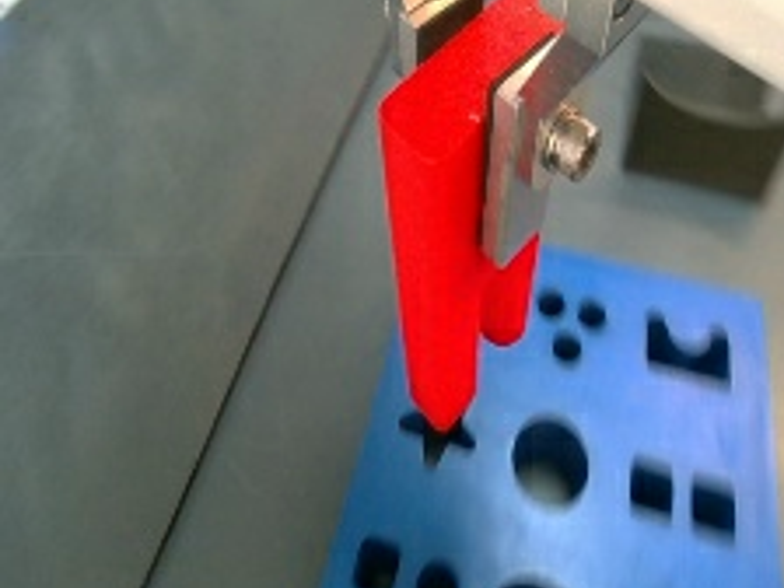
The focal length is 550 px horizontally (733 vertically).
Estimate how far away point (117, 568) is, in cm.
32.0
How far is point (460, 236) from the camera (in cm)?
13.5
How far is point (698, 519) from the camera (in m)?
0.32
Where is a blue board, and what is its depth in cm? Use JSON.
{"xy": [589, 558], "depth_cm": 28.4}
